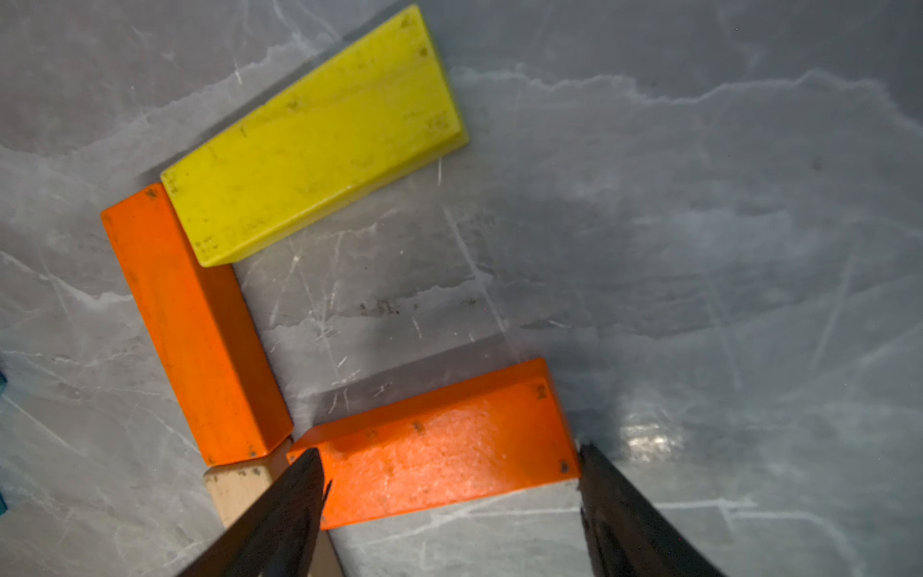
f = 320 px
The gap from the gripper tips to the orange block at 187,297 is around ten centimetres.
The left/right displacement of the yellow plank at 367,119 relative to the tool tip is two centimetres left.
From the hand camera's perspective, the yellow plank at 367,119 is offset from the gripper centerline by nine centimetres up.
